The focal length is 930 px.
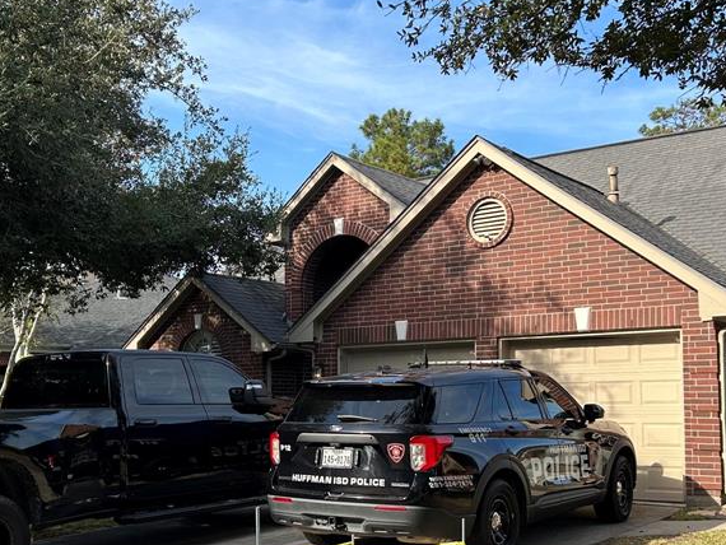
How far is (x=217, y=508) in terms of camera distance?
9047 millimetres

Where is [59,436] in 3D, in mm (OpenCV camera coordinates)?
(-2544, 1371, 7610)

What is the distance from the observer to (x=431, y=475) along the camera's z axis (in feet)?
24.4

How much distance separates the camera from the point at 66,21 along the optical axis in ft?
39.5

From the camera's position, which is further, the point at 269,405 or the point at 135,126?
the point at 135,126

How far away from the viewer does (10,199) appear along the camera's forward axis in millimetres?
10701

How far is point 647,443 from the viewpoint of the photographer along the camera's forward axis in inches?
497

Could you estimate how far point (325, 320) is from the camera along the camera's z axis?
15.6m

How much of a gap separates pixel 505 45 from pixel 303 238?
1017cm

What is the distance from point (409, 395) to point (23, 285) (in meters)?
6.79

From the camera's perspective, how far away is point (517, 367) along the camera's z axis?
947 centimetres

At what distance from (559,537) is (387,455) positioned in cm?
298

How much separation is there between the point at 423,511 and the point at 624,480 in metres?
4.29

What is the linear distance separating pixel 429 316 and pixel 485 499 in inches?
265

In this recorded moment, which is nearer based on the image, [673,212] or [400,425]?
[400,425]

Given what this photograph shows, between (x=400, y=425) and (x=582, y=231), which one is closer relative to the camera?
(x=400, y=425)

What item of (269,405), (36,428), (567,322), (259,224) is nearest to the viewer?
(36,428)

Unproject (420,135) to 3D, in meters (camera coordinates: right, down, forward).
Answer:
(2.64, -6.25, 43.37)

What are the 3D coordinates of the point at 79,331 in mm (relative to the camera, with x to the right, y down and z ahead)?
(-10144, 2126, 32777)

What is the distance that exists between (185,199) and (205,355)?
513 centimetres

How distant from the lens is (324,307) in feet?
50.7

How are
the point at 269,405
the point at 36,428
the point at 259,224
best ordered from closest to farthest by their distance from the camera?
the point at 36,428 → the point at 269,405 → the point at 259,224

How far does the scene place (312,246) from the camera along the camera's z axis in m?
18.0
